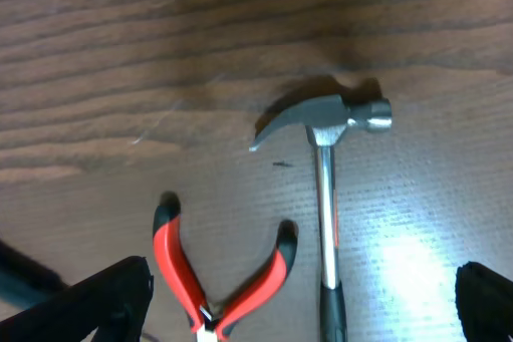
the pliers up/down offset (gripper frame) ... 0.10 m down.
the pliers horizontal side vs hand ... Left.
the pliers forward distance from tips along the gripper's axis ... 0.06 m.
